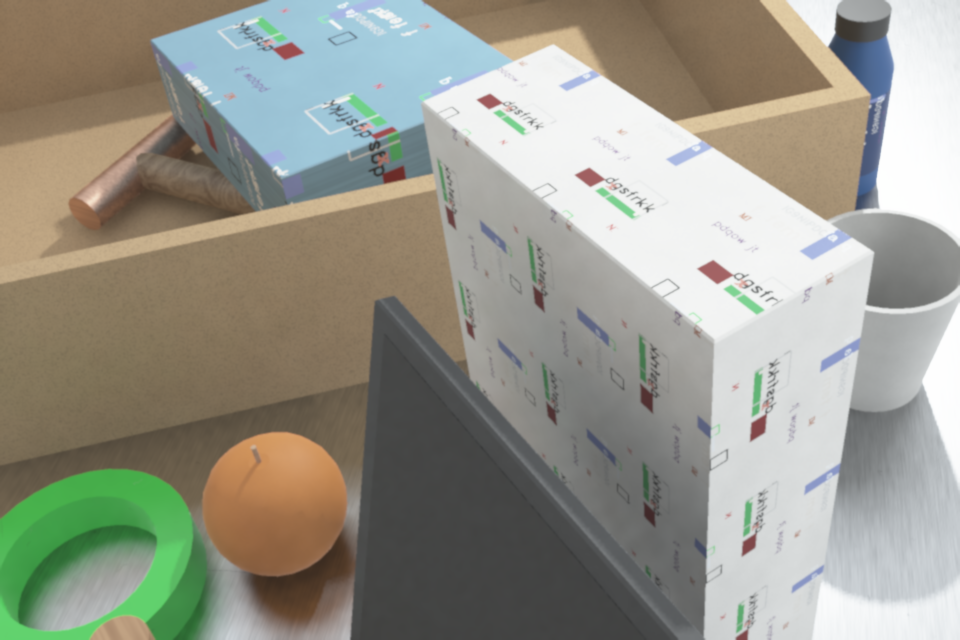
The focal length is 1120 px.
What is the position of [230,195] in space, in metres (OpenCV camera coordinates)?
(-0.163, -0.081, 0.730)

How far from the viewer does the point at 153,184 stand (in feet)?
2.497

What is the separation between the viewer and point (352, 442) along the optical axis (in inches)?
23.53

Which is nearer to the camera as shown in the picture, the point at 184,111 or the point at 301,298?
the point at 301,298

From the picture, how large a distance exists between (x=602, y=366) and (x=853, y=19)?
1.164 ft

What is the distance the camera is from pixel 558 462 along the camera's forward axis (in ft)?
1.491

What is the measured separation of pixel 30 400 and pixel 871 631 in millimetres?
431

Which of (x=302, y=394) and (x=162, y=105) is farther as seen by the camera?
(x=162, y=105)

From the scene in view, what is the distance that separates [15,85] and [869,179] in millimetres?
644

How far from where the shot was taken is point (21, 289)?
54.2cm

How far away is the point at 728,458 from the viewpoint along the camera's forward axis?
341 mm

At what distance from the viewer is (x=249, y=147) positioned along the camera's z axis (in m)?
0.643

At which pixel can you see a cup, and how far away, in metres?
(901,282), 0.577 metres

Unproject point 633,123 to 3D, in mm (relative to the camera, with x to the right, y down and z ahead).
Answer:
(52, -67, 381)

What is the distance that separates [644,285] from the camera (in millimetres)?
322

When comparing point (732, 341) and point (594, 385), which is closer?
point (732, 341)

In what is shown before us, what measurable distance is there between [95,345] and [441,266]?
0.183 m

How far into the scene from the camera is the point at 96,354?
1.896 feet
